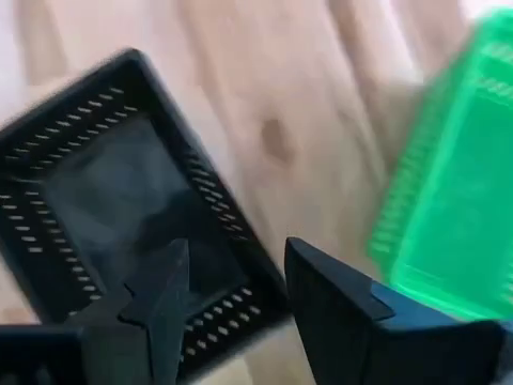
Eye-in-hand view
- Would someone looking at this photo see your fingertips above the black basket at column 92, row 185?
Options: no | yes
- no
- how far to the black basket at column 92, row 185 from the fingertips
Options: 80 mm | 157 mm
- 157 mm
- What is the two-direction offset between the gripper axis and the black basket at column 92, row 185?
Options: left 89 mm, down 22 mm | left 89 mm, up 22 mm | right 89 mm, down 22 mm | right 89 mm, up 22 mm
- left 89 mm, down 22 mm
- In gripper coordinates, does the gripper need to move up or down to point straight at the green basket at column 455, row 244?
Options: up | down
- down
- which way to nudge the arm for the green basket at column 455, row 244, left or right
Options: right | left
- right
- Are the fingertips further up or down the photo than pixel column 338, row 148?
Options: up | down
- down
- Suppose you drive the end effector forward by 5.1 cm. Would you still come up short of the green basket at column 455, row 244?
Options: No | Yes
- Yes
